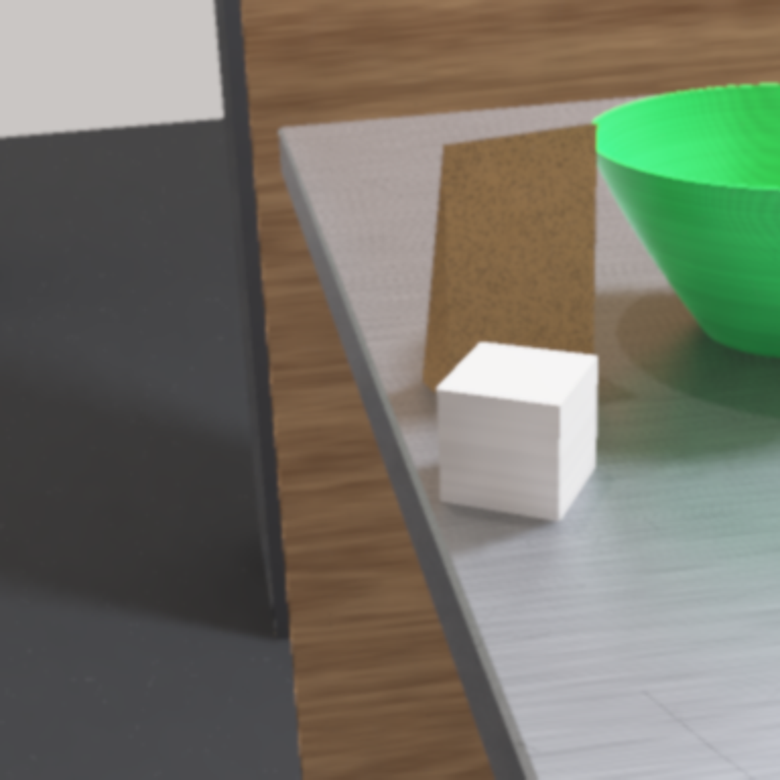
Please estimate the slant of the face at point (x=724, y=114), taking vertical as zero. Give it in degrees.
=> 24
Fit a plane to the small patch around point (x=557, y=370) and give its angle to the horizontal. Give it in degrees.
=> 0
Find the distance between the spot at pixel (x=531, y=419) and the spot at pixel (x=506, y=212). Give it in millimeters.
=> 95
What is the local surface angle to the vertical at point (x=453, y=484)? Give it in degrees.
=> 0
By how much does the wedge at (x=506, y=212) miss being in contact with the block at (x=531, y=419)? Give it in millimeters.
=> 35
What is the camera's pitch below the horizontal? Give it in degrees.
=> 24
